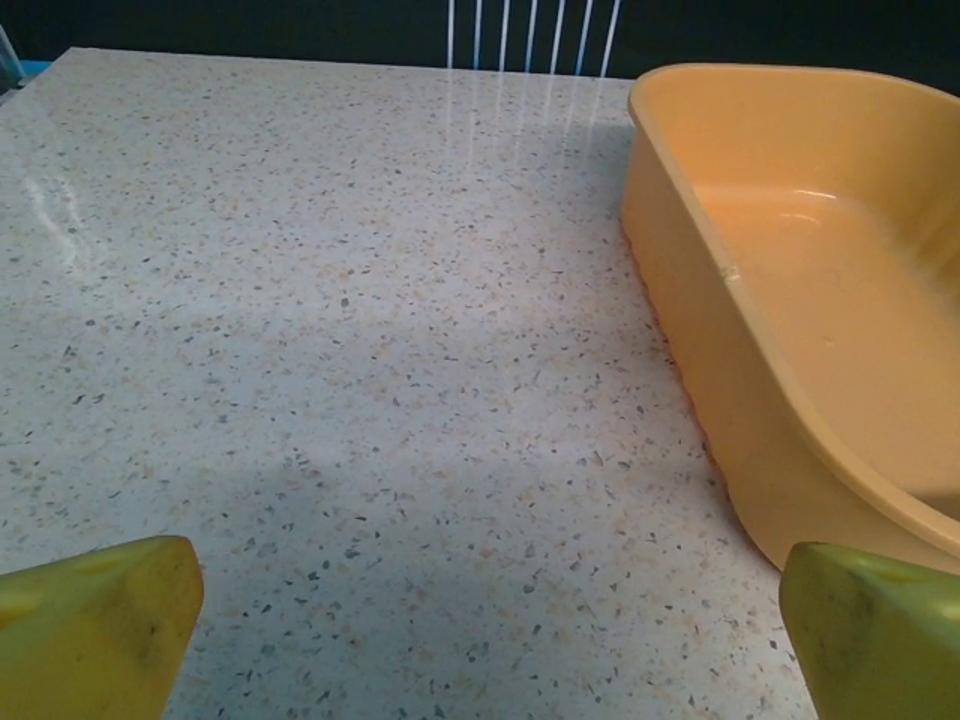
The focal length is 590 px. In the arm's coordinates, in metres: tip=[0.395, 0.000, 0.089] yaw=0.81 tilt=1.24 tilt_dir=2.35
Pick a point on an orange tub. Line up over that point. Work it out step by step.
Orange tub: pixel (791, 195)
Where the gripper would land: (464, 701)
Gap right in the image ~ 0.164 m
Gap up in the image ~ 0.239 m
Image right, in the arm's axes = (cos(yaw), sin(yaw)) = (cos(0.81), sin(0.81)) = (0.689, 0.724)
Image up, in the arm's axes = (-sin(yaw), cos(yaw)) = (-0.724, 0.689)
Move = gap right * image right + gap up * image up = 0.164 * (0.689, 0.724) + 0.239 * (-0.724, 0.689) = (-0.060, 0.283) m
Goal = tip + move = (0.395, 0.000) + (-0.060, 0.283) = (0.335, 0.283) m
Distance to move = sqrt((-0.060)**2 + 0.283**2) = 0.289 m
Lined up before the move (within 0.02 m)? 0.289 >= 0.02, so no
